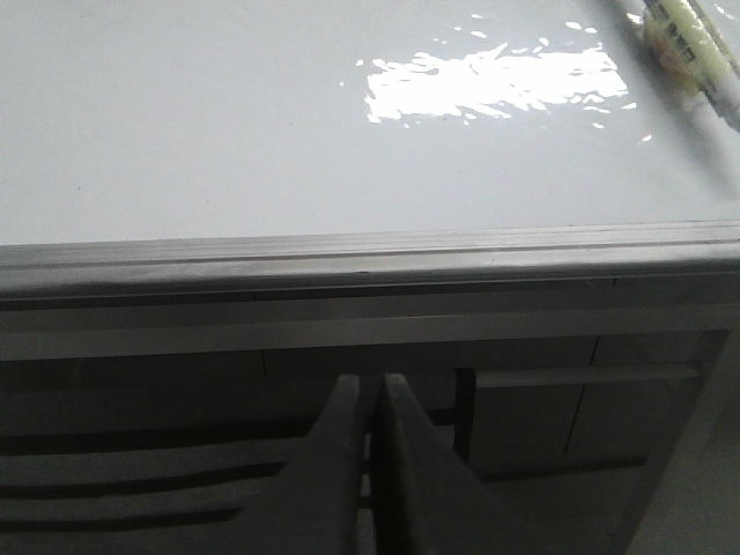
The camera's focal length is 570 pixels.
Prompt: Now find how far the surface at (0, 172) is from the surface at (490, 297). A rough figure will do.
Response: ~0.22 m

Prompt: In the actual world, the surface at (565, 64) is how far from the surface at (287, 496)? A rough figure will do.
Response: ~0.25 m

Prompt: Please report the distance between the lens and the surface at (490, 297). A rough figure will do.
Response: ~0.25 m

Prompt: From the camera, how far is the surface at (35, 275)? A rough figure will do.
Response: ~0.23 m

